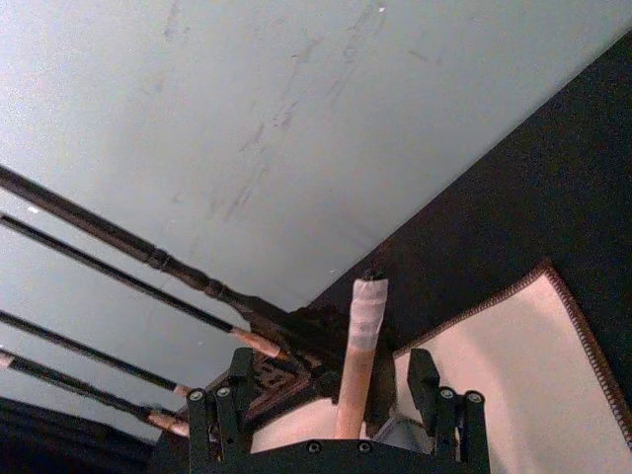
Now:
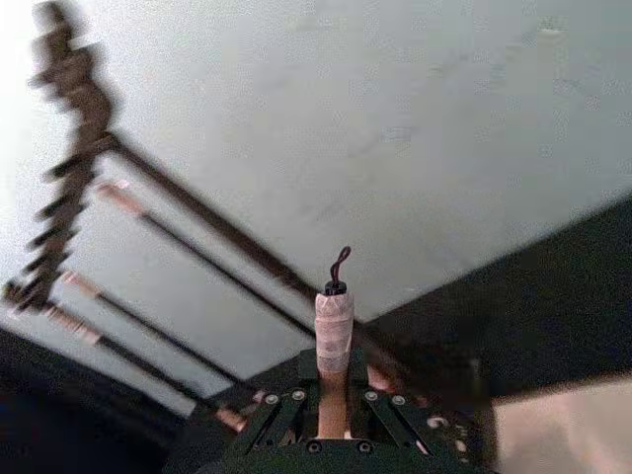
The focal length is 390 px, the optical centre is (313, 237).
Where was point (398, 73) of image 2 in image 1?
[263, 64]
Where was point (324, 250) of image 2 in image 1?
[242, 245]
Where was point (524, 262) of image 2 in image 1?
[418, 225]
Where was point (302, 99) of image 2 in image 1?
[183, 100]
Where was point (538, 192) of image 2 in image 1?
[416, 158]
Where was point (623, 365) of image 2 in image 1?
[485, 298]
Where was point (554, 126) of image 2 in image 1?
[412, 95]
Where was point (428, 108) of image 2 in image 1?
[298, 93]
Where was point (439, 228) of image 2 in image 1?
[341, 206]
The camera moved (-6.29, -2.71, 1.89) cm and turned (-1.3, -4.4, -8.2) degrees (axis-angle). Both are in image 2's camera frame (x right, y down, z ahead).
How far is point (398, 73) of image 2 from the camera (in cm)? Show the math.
Same point in image 1: (263, 64)
Lens distortion: small
Corrected for the turn = (263, 64) rotated by (1.3, 4.4, 8.2) degrees = (319, 51)
Shift in x = 319 - 398 = -79 px
Pixels from centre = 319 - 313 = 6 px
Depth = (focal length * move right - pixels from centre * move ahead) / shift = (390 * (-6.29) - 6 * 1.89) / (-79) = (-2453.1 - 11.34) / (-79) = -2464.44 / (-79) = 31.2 cm
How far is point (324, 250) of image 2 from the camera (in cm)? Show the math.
Same point in image 1: (242, 245)
Lens distortion: small
Corrected for the turn = (242, 245) rotated by (1.3, 4.4, 8.2) degrees = (273, 228)
Shift in x = 273 - 324 = -51 px
Pixels from centre = 273 - 313 = -40 px
Depth = (focal length * move right - pixels from centre * move ahead) / shift = (390 * (-6.29) - (-40) * 1.89) / (-51) = (-2453.1 - (-75.6)) / (-51) = -2377.5 / (-51) = 46.6 cm
